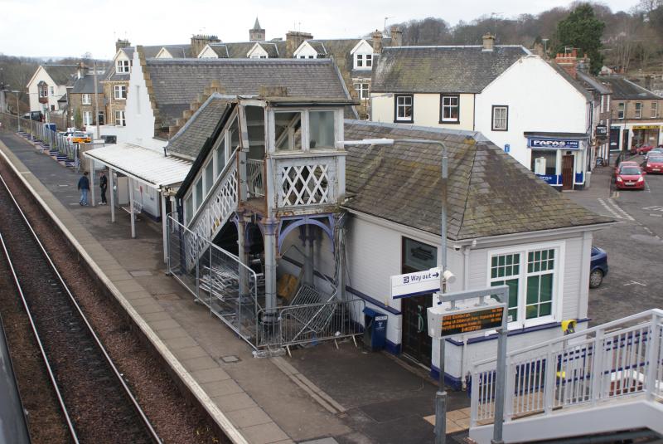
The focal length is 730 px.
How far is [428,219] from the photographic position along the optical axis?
46.6 ft

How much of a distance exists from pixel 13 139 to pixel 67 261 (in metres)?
56.6

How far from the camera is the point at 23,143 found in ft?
229

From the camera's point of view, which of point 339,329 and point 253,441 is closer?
point 253,441

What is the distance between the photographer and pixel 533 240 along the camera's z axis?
14.0m

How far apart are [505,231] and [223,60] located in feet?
73.7

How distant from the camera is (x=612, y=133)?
64938 mm

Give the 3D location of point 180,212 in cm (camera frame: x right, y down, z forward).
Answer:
(-469, -31, 2262)

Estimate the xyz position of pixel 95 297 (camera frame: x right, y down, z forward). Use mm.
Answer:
(-6661, 2130, 20594)

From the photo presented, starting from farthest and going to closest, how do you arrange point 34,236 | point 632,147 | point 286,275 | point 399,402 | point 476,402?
1. point 632,147
2. point 34,236
3. point 286,275
4. point 399,402
5. point 476,402

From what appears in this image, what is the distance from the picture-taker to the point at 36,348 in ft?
54.5

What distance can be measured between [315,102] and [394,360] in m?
5.77

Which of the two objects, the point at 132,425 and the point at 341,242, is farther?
the point at 341,242

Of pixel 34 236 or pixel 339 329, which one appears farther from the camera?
pixel 34 236

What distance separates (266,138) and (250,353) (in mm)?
4643

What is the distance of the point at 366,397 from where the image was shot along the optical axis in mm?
13602

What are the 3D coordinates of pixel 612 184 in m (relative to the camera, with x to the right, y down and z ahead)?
(17.04, -2.26, 44.16)

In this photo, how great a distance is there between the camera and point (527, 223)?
1389 cm

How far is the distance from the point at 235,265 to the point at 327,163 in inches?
168

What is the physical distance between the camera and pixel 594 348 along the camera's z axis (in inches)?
364

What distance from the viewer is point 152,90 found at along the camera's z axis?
97.1ft

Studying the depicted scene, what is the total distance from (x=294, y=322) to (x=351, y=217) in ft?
9.40

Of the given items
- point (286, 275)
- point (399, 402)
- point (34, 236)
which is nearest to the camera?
point (399, 402)
